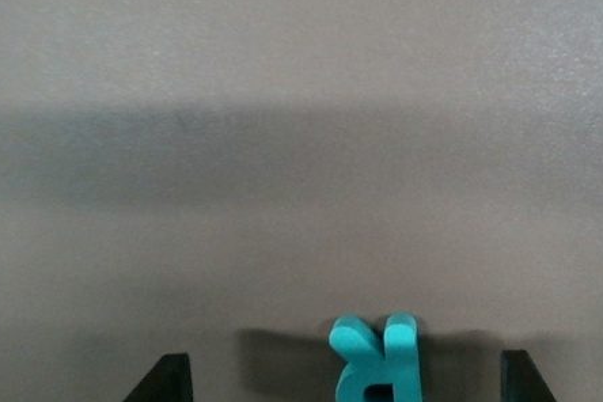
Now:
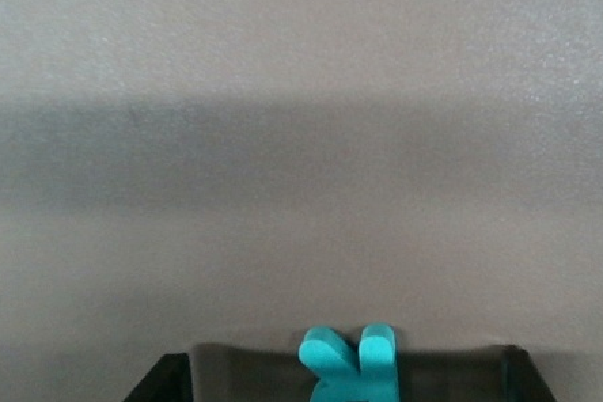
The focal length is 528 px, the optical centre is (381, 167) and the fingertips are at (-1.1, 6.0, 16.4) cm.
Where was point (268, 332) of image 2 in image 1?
[299, 320]
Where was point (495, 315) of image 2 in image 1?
[508, 306]
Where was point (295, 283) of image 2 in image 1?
[325, 275]
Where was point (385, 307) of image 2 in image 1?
[407, 298]
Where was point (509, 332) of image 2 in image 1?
[522, 321]
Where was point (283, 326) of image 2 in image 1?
[313, 315]
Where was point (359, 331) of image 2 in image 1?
[384, 319]
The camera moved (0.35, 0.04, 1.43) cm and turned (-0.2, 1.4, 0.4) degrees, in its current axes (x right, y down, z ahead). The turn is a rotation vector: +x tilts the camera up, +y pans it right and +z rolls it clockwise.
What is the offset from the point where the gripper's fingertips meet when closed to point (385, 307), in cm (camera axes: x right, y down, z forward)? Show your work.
Match in image 1: (407, 298)
Lens distortion: small
With the camera's turn undone = (407, 298) rotated by (0.2, -1.4, -0.4) degrees = (395, 296)
Shift in y = 296 - 307 = -11 px
Pixels from centre = 296 - 167 = 129 px
Depth = (focal length × move down - pixels from centre × move ahead) / shift = (528 × 0.04 - 129 × 1.43) / (-11) = (21.12 - 184.47) / (-11) = -163.35 / (-11) = 14.8 cm
Right of the camera = (x - centre x) × depth / focal length = (385 - 381) × 14.8 / 528 = 0.1 cm
Down from the camera = (y - centre y) × depth / focal length = (307 - 167) × 14.8 / 528 = 3.9 cm
Offset = (right, down, depth) - fingertips = (0.1, 3.9, 14.8) - (-1.1, 6.0, 16.4) = (1.2, -2.1, -1.6) cm
Between the fingers? no
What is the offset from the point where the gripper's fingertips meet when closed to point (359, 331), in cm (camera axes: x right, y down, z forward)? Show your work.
Match in image 1: (384, 319)
Lens distortion: small
With the camera's turn undone = (384, 319) rotated by (0.2, -1.4, -0.4) degrees = (372, 317)
Shift in y = 317 - 331 = -14 px
Pixels from centre = 317 - 167 = 150 px
Depth = (focal length × move down - pixels from centre × move ahead) / shift = (528 × 0.04 - 150 × 1.43) / (-14) = (21.12 - 214.5) / (-14) = -193.38 / (-14) = 13.8 cm
Right of the camera = (x - centre x) × depth / focal length = (359 - 381) × 13.8 / 528 = -0.6 cm
Down from the camera = (y - centre y) × depth / focal length = (331 - 167) × 13.8 / 528 = 4.3 cm
Offset = (right, down, depth) - fingertips = (-0.6, 4.3, 13.8) - (-1.1, 6.0, 16.4) = (0.5, -1.7, -2.6) cm
Between the fingers? no
